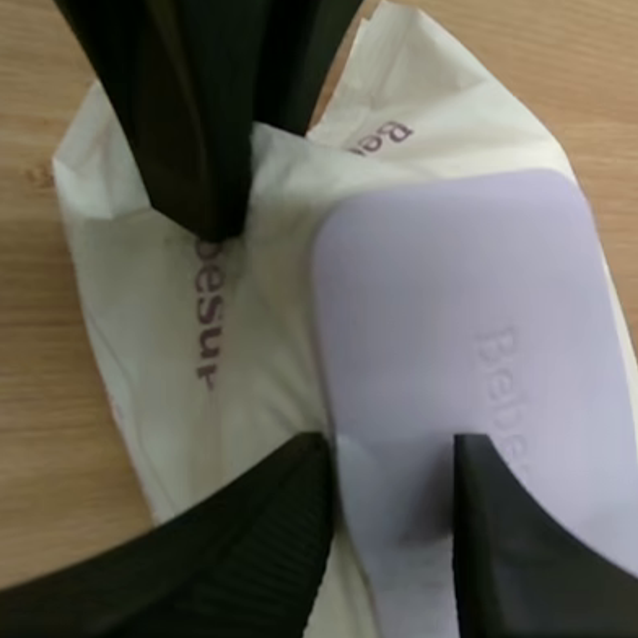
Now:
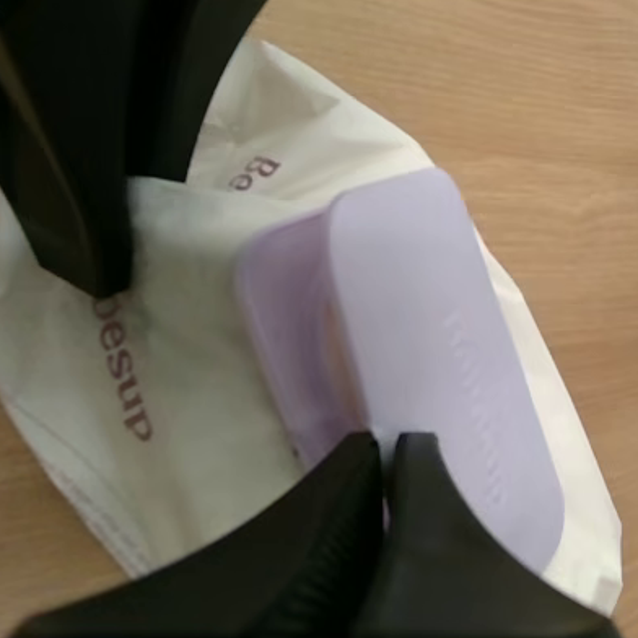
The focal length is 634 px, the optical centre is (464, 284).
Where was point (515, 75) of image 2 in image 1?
[624, 34]
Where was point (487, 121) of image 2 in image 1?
[594, 81]
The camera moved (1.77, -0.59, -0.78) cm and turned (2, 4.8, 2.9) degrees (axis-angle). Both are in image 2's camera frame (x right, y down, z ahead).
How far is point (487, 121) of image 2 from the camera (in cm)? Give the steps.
Match in image 1: (594, 81)
Lens distortion: small
With the camera's turn undone = (594, 81) rotated by (-2, -4.8, -2.9) degrees = (529, 103)
Shift in x = 529 - 487 = 42 px
Pixels from centre = 529 - 464 = 65 px
Depth = (focal length * move right - pixels from centre * move ahead) / shift = (634 * 1.77 - 65 * (-0.78)) / 42 = (1122.18 - (-50.7)) / 42 = 1172.88 / 42 = 27.9 cm
